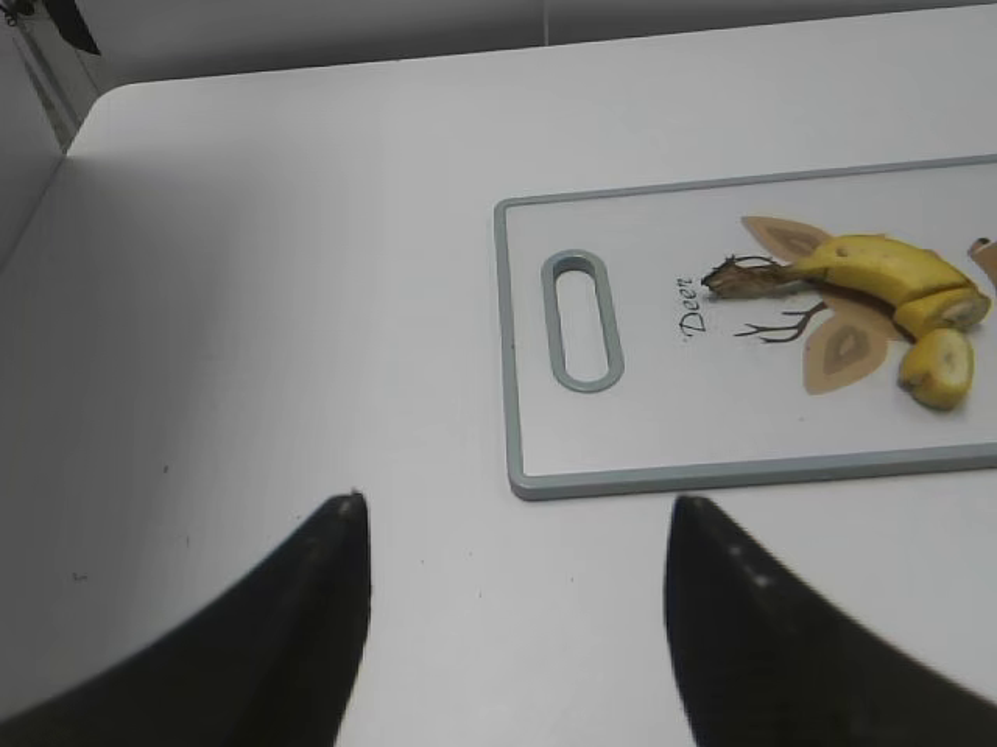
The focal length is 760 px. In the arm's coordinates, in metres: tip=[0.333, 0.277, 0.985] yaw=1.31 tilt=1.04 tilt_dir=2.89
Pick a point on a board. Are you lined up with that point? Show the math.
Board: at (623, 452)
Spot straight below the gripper: below the image
Error right in the image ≈ 0.055 m
Error up in the image ≈ 0.157 m
Image right, in the arm's axes = (cos(yaw), sin(yaw)) = (cos(1.31), sin(1.31)) = (0.258, 0.966)
Image up, in the arm's axes = (-sin(yaw), cos(yaw)) = (-0.966, 0.258)
Move = error right * image right + error up * image up = 0.055 * (0.258, 0.966) + 0.157 * (-0.966, 0.258) = (-0.137, 0.094) m
New position = tip + move = (0.333, 0.277) + (-0.137, 0.094) = (0.196, 0.371) m
Length of the move = sqrt((-0.137)^2 + 0.094^2) = 0.166 m
Lined up (within 0.02 m)? 0.166 >= 0.02, so no
